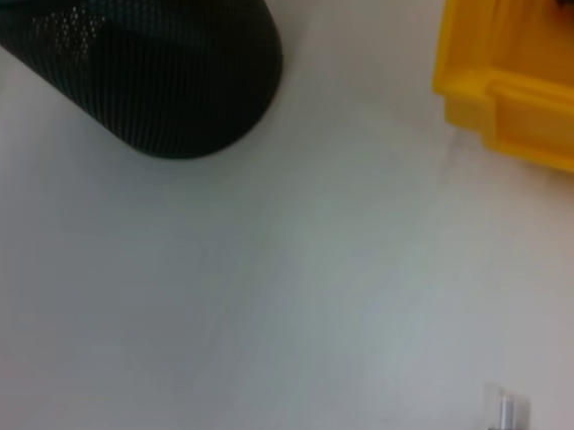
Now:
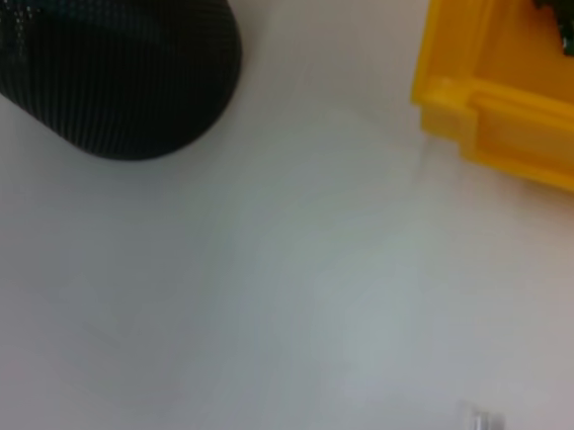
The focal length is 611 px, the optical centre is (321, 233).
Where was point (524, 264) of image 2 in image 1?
[551, 252]
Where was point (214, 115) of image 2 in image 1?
[255, 117]
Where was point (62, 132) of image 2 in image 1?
[119, 132]
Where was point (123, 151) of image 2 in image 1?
[173, 150]
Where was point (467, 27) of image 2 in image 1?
[482, 20]
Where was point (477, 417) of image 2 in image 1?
[503, 397]
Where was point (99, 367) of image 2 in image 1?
[150, 348]
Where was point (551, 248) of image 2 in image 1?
out of view
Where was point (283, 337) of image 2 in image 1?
[319, 321]
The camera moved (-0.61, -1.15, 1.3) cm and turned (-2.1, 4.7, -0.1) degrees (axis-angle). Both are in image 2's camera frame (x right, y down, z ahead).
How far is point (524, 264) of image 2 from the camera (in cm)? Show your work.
Same point in image 1: (551, 252)
Lens distortion: small
Without the rotation = (551, 252) rotated by (2.1, -4.7, 0.1) degrees = (495, 230)
Disparity in y = 230 − 264 = -34 px
Pixels from centre = 230 − 233 = -3 px
Depth = (focal length × move down − pixels from centre × move ahead) ÷ disparity = (611 × (-1.15) − (-3) × 1.3) ÷ (-34) = (-702.65 − (-3.9)) ÷ (-34) = -698.75 ÷ (-34) = 20.6 cm
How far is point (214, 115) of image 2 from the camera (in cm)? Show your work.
Same point in image 1: (255, 117)
Lens distortion: small
Without the rotation = (255, 117) rotated by (2.1, -4.7, 0.1) degrees = (203, 92)
Disparity in y = 92 − 115 = -23 px
Pixels from centre = 92 − 233 = -141 px
Depth = (focal length × move down − pixels from centre × move ahead) ÷ disparity = (611 × (-1.15) − (-141) × 1.3) ÷ (-23) = (-702.65 − (-183.3)) ÷ (-23) = -519.35 ÷ (-23) = 22.6 cm
